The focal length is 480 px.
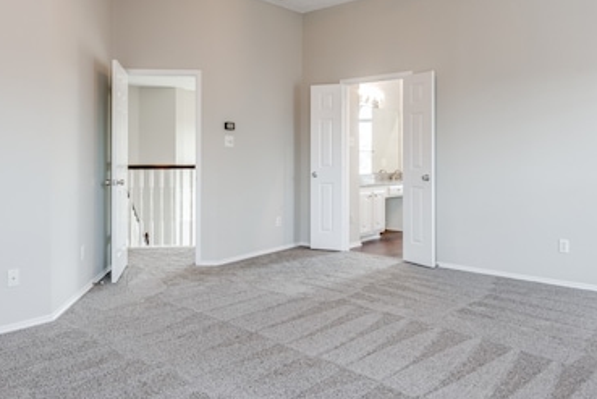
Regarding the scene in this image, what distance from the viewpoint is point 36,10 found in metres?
3.25

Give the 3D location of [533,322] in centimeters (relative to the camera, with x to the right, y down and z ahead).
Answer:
(168, 86, 360)

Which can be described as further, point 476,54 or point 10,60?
point 476,54

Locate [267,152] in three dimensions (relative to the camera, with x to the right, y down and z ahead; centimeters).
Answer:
(-37, -58, 579)

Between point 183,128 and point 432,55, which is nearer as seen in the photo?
point 432,55

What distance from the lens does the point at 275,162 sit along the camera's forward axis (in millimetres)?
5908

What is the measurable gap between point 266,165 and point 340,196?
975 millimetres

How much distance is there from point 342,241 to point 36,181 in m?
3.58

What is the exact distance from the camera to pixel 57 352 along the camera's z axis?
9.90 ft

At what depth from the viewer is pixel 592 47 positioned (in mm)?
4138

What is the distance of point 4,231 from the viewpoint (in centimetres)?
326

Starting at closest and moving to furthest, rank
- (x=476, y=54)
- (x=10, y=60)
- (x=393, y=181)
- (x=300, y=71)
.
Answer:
(x=10, y=60)
(x=476, y=54)
(x=300, y=71)
(x=393, y=181)

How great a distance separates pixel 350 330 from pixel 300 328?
34 cm

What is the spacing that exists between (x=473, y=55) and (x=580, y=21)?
3.16 feet

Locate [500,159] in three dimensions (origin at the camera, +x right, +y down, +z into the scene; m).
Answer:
(1.98, -0.41, 4.75)

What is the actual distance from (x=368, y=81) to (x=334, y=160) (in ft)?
3.40

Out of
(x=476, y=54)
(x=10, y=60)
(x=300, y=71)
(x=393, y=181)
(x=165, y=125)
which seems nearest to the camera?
(x=10, y=60)

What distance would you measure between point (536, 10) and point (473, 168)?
1606mm

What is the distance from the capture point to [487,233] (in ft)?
16.1

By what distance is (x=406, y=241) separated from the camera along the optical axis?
213 inches

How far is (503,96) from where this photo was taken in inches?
184

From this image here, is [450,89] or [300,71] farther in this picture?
[300,71]

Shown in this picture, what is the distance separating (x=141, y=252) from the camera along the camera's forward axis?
19.4 ft
